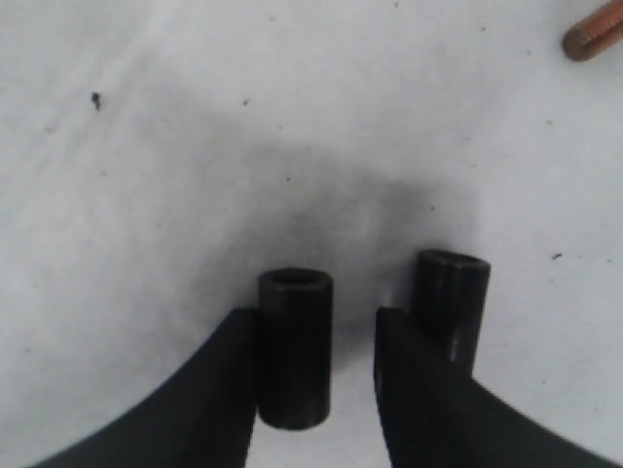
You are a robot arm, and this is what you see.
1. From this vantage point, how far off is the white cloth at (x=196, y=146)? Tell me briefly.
From where the picture was taken, the white cloth at (x=196, y=146) is about 11 cm away.
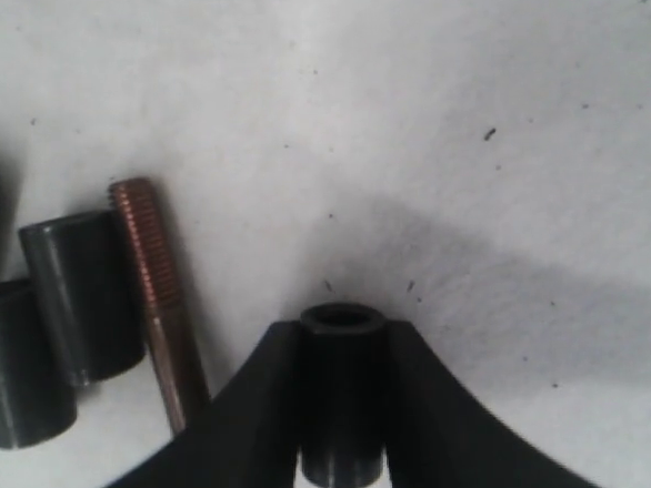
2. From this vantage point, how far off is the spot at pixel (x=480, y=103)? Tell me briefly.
From where the picture was taken, the spot at pixel (x=480, y=103) is about 11 cm away.
